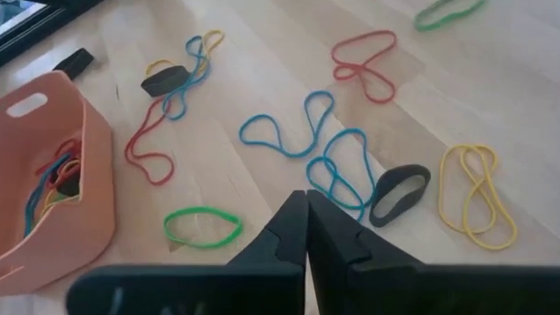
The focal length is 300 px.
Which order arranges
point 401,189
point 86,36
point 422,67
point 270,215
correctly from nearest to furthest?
point 401,189
point 270,215
point 422,67
point 86,36

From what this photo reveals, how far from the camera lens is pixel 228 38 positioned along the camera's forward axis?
1.238ft

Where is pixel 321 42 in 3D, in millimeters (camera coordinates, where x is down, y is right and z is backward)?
(-125, 45, -322)

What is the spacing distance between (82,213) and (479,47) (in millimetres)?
373

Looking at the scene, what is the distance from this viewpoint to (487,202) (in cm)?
19.9

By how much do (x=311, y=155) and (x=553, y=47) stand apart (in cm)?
21.2

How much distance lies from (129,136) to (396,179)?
0.294 meters

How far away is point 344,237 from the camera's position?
7.1 centimetres

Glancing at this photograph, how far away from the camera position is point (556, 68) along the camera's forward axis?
0.751ft

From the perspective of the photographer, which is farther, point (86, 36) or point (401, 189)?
point (86, 36)

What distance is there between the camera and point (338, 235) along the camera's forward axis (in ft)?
0.239

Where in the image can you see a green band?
(201, 227)

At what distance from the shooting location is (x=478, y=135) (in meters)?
0.223

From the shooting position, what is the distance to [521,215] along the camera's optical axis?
19.0cm

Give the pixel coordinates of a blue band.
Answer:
(313,141)

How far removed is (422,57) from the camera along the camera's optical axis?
10.73 inches

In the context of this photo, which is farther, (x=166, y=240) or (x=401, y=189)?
(x=166, y=240)

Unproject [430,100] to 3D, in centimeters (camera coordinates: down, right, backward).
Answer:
(-4.8, 12.7, -24.9)

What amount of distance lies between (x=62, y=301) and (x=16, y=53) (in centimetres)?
52.2
